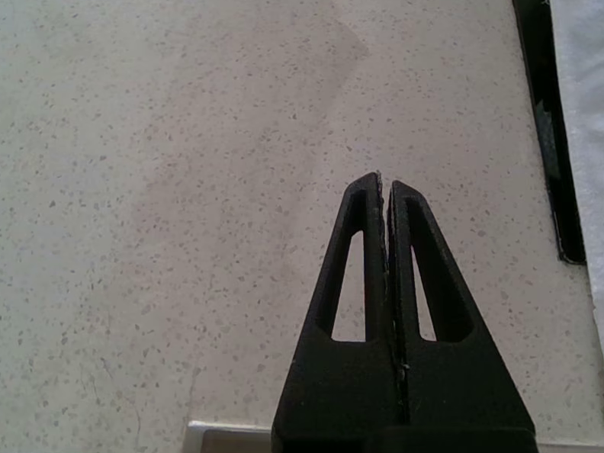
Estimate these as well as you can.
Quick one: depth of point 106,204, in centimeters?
28.2 cm
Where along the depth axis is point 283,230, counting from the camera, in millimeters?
272 mm
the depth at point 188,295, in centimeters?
25.6 cm
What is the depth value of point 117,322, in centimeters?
25.1 cm
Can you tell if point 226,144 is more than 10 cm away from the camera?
Yes
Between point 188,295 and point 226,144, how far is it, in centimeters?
9.5 cm
